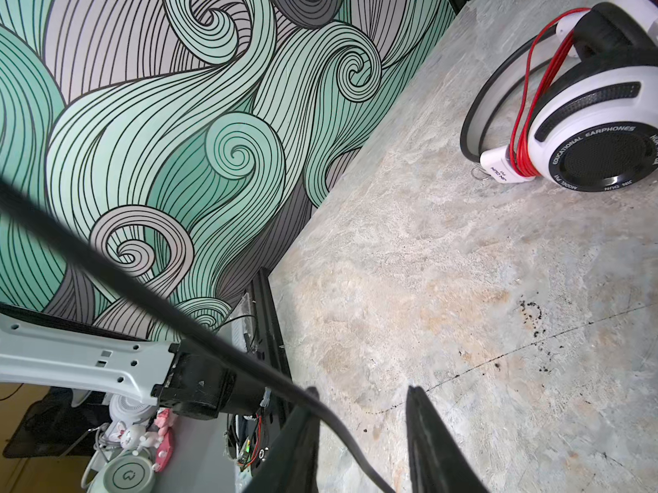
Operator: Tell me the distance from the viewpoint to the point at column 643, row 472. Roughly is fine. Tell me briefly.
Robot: The depth is 143mm.
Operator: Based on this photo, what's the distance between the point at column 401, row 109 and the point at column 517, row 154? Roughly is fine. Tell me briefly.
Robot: Somewhere around 360mm.
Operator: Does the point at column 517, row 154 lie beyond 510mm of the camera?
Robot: Nope
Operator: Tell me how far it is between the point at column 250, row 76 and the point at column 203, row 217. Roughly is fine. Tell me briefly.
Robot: I get 288mm.
